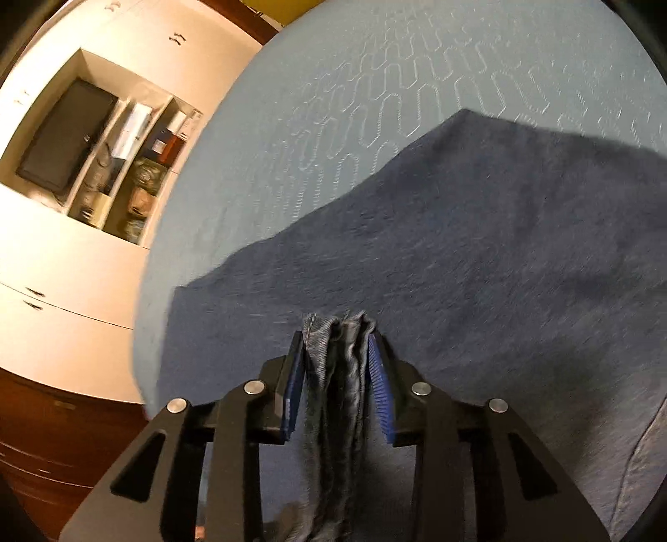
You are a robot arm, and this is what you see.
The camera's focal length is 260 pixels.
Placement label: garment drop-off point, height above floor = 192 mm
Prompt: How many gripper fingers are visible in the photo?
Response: Two

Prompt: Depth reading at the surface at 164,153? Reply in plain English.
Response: Roughly 1300 mm from the viewpoint.

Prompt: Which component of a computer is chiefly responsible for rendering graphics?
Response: The graphics processing unit (GPU)

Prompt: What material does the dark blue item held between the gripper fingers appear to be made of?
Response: Denim or a similar fabric

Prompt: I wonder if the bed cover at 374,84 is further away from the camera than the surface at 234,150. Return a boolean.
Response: false

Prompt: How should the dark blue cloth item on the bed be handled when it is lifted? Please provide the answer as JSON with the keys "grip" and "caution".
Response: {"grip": "Pinch a gathered fold firmly between the two fingers", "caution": "Lift slowly so that the fabric does not slip or drag the bed cover along"}

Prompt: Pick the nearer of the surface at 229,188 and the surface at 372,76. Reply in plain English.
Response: The closer one is the surface at 372,76.

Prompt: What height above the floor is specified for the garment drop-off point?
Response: 192 mm

